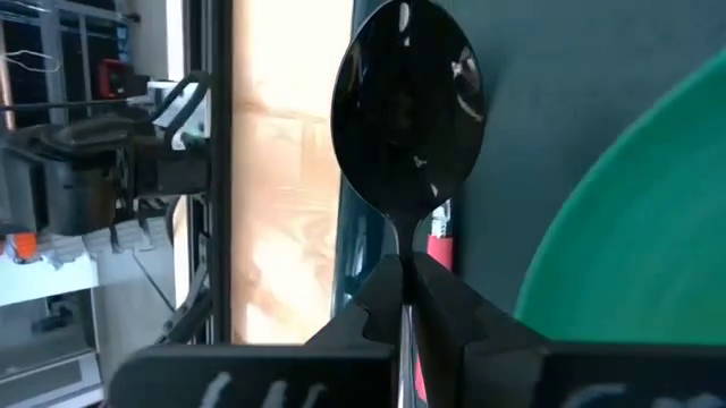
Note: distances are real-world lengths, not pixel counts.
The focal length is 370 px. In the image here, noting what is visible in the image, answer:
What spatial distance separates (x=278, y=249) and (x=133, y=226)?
240.9cm

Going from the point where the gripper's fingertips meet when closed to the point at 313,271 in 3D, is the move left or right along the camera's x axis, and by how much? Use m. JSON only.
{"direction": "left", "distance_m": 0.050}

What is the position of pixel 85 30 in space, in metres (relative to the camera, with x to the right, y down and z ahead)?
(-2.486, -1.558, 3.236)

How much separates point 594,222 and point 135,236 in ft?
8.790

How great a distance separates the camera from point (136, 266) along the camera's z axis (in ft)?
12.112

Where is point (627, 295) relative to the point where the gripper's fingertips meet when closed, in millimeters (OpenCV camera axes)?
(77, 12, 13)

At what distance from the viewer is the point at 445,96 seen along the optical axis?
0.100m

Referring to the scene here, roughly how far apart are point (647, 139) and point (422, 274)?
0.075 m

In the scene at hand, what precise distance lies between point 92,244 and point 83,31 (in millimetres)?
2244

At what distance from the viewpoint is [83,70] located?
10.518ft

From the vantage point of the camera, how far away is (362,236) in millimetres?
212

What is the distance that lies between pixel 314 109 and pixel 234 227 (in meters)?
0.179

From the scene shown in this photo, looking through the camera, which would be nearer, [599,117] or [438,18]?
[438,18]

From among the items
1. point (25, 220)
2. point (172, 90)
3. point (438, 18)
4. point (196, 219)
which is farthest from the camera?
point (196, 219)

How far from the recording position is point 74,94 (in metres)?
3.156

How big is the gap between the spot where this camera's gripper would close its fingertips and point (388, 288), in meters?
0.029

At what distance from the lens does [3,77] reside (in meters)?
2.879

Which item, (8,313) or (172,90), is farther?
(8,313)

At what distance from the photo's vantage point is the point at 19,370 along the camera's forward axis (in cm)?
396.4

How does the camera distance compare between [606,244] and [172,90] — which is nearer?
[606,244]

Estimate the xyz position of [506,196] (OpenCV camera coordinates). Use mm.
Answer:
(62, -4, 163)

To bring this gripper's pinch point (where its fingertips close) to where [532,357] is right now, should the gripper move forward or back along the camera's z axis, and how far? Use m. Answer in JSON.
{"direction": "back", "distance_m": 0.071}

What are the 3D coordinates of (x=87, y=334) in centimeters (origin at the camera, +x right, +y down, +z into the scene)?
(-333.5, 155.5, 437.6)

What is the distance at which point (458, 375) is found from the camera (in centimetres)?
6.0

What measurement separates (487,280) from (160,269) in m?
3.769

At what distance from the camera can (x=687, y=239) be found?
111 millimetres

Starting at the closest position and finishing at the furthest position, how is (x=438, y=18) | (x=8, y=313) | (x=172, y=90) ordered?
1. (x=438, y=18)
2. (x=172, y=90)
3. (x=8, y=313)
